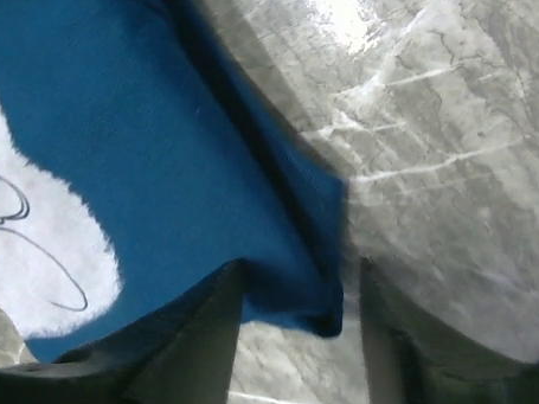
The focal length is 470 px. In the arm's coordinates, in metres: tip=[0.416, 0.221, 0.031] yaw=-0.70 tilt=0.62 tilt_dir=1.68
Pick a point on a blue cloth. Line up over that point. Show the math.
Blue cloth: at (119, 166)
Spot straight below the gripper: (299, 272)
Gap right in the picture ≈ -0.062 m
Gap up in the picture ≈ 0.029 m
Picture right, in the arm's axes = (cos(yaw), sin(yaw)) = (cos(-0.70), sin(-0.70)) = (0.765, -0.644)
Picture up, in the arm's axes = (-sin(yaw), cos(yaw)) = (0.644, 0.765)
Move = gap right * picture right + gap up * picture up = -0.062 * (0.765, -0.644) + 0.029 * (0.644, 0.765) = (-0.029, 0.062) m
New position = tip + move = (0.416, 0.221) + (-0.029, 0.062) = (0.387, 0.283) m
Distance to move = sqrt((-0.029)^2 + 0.062^2) = 0.068 m
Lined up to begin with (within 0.02 m)? 0.068 >= 0.02, so no
